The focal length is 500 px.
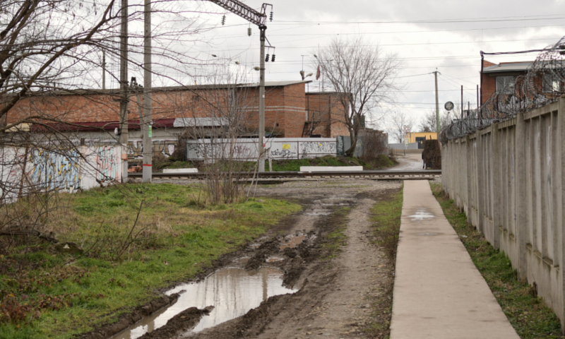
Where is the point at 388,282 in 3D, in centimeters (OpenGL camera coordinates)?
(151, -160, -709)

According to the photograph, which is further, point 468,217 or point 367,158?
point 367,158

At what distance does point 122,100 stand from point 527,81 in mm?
4659

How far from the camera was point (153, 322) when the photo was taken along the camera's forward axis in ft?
19.7

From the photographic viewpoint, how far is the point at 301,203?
18609 millimetres

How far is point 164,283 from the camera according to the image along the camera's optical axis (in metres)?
7.41

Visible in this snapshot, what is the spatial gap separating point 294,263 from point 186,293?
7.99 feet

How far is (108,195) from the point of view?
1634 cm

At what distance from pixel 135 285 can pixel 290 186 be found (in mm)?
17853

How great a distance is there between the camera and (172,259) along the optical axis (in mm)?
8656

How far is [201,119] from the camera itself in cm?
1820

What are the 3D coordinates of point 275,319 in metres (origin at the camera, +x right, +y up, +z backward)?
(-0.08, -1.77, -5.91)

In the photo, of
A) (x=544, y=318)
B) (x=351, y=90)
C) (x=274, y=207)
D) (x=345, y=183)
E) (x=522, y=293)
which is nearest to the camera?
(x=544, y=318)

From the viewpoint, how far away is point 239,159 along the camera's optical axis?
16.8 m

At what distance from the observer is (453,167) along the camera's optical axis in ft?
52.9

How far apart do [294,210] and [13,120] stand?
34.7 feet

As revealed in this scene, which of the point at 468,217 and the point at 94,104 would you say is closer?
the point at 94,104

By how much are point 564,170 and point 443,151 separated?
54.3 ft

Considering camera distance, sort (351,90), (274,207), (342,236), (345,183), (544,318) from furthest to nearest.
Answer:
(351,90), (345,183), (274,207), (342,236), (544,318)

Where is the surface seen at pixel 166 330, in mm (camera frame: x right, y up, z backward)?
(-1292, -1794, -5555)

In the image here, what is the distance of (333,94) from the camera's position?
158ft

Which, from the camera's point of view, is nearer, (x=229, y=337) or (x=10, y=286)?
(x=229, y=337)

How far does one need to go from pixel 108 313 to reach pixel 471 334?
159 inches
